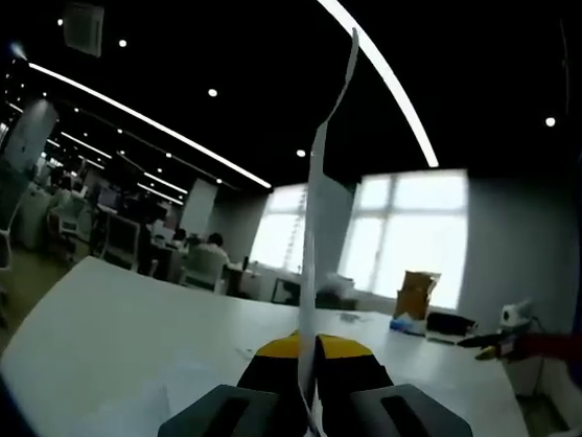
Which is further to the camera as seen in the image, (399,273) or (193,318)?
(399,273)

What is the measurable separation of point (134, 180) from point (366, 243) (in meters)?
3.295

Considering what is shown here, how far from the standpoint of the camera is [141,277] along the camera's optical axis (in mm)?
694

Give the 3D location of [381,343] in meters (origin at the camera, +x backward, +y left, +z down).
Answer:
(-0.746, -0.368, 0.513)

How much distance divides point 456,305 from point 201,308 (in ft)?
8.095

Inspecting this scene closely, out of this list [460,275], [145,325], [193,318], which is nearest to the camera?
[145,325]

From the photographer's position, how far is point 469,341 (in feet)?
1.163

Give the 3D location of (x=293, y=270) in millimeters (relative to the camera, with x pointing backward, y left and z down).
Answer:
(-3817, -33, 909)

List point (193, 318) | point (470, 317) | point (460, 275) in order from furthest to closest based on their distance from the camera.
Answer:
point (460, 275)
point (470, 317)
point (193, 318)

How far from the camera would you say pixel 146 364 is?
22.2 centimetres

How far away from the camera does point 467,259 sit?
1855 mm

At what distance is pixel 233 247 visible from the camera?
18.537ft

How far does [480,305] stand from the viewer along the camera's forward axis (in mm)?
1554

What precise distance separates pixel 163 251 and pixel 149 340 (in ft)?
8.775

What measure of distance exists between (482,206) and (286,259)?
10.877 ft

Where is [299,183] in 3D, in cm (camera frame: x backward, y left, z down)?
(-454.8, -17.0, -72.8)

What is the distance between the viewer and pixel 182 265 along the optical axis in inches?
101.78

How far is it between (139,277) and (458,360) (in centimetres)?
128.3

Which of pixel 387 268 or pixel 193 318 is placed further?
pixel 387 268

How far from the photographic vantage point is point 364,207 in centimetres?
321.9

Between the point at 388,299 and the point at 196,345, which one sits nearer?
the point at 196,345

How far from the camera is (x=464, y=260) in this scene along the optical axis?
6.173 feet

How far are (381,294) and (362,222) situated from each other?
111.3 centimetres
